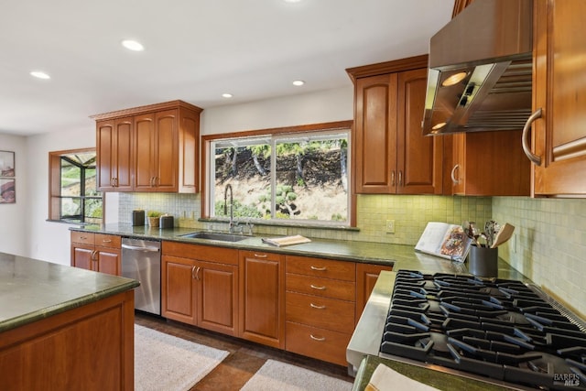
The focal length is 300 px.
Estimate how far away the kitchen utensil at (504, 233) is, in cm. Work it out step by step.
Edges: (507, 222), (493, 248)
True size ≈ 16.3 cm
Apparent size = √((507 − 493)² + (248 − 222)²) = 30 px
Distance from the camera = focal length × true size / apparent size = 300 × 16.3 / 30 = 163.0 cm
